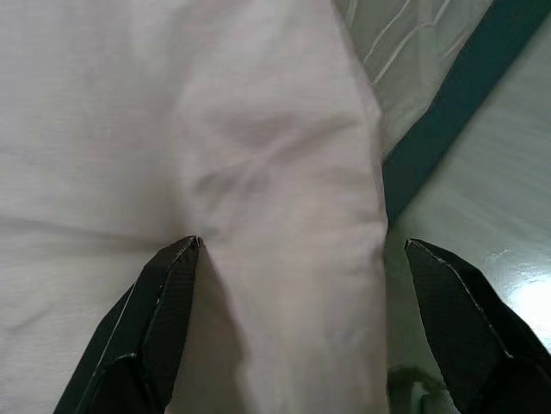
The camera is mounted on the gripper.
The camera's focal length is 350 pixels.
(1) Calculate the distance from the point at (80, 90) to the pillow fabric at pixel (284, 216).
A: 4cm
B: 26cm
C: 7cm
D: 13cm
Solution: C
(2) At what distance from the camera does the pillow fabric at pixel (284, 216) appear?
A: 6cm
B: 11cm
C: 2cm
D: 3cm
Solution: B
(3) Estimate the distance from the camera to the point at (204, 309).
A: 10cm
B: 5cm
C: 20cm
D: 37cm
Solution: A
(4) Could you estimate how far the point at (236, 191) is from the camera?
A: 21cm
B: 11cm
Solution: B
(5) How far is the point at (170, 258) away from the point at (236, 191)? Report lengths in centimeters. Round it.
Solution: 3cm
(6) What's the distance to the point at (250, 109) from the camera position?
A: 22cm
B: 11cm
Solution: B
(7) What's the depth of the point at (170, 258) in this frame?
A: 41cm
B: 10cm
C: 84cm
D: 20cm
Solution: B
(8) If I'm looking through this camera, how far away is the point at (186, 161)?
A: 3cm
B: 18cm
C: 11cm
D: 6cm
Solution: C
